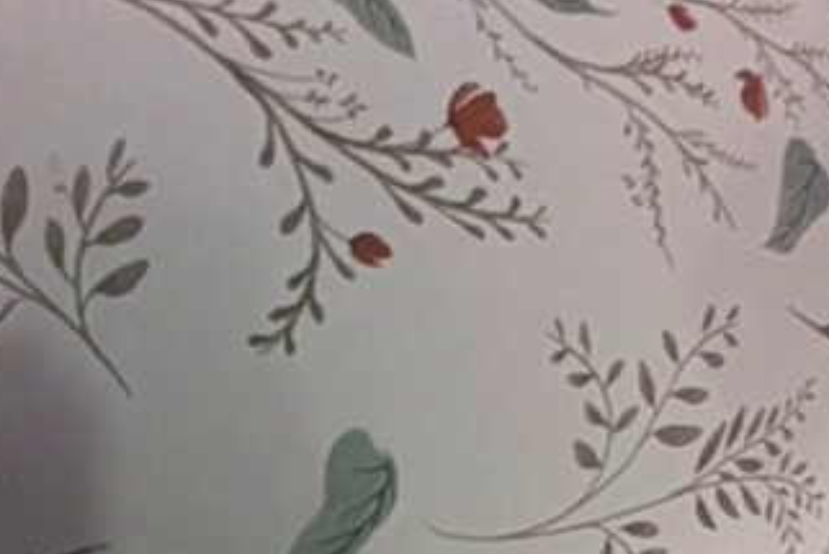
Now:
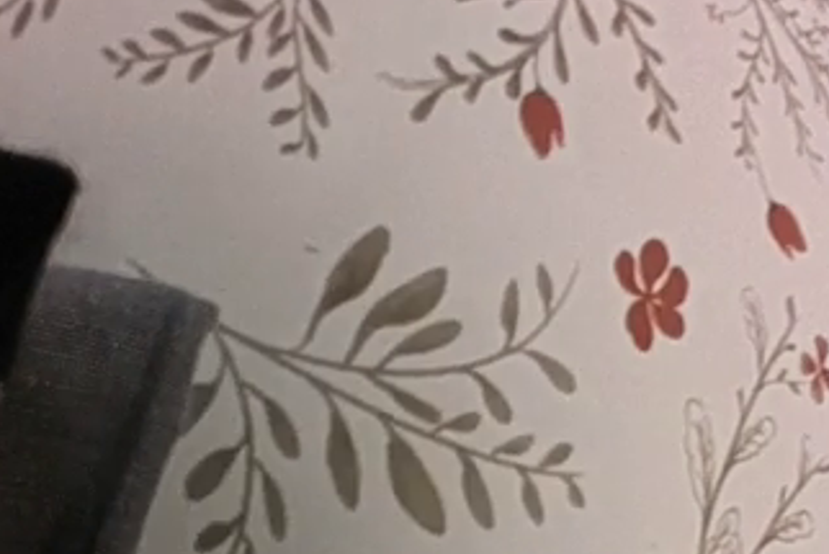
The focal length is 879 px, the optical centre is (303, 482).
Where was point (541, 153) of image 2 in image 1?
out of view
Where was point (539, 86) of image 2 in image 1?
out of view
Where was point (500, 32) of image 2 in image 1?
out of view
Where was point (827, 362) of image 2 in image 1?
out of view
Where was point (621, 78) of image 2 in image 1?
out of view
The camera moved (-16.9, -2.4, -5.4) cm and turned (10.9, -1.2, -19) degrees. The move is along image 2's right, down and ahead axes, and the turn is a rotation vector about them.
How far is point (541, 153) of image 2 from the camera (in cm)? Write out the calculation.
Match in image 1: out of view, so can't triangulate
Depth ~ 11.7 cm
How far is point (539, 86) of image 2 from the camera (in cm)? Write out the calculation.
Match in image 1: out of view, so can't triangulate
Depth ~ 11.6 cm
